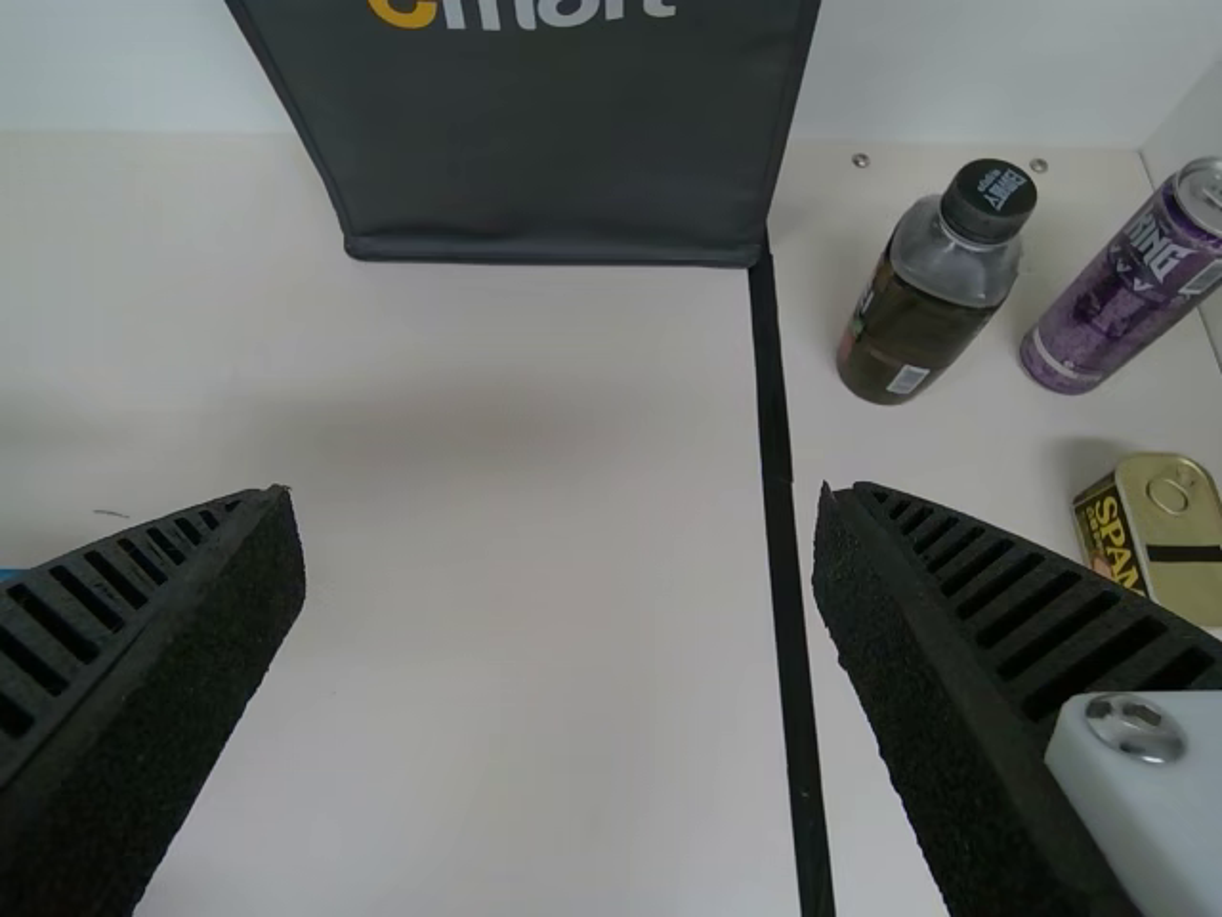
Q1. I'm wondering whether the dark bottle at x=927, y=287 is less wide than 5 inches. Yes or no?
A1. yes

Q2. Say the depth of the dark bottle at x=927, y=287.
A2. about 15.4 inches

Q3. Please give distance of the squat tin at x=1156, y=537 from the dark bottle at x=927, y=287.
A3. about 7.6 inches

